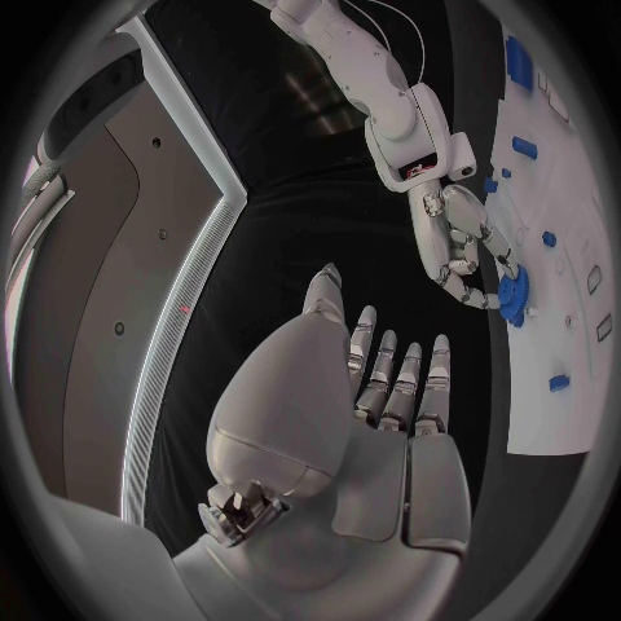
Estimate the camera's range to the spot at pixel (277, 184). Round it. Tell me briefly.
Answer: 120 cm from the camera.
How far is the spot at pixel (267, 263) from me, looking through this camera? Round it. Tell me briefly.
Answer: The spot at pixel (267, 263) sits about 89 cm away.
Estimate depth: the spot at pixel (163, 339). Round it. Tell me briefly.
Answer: Close to 96 cm.
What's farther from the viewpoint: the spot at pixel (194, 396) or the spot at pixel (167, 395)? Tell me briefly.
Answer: The more distant is the spot at pixel (167, 395).
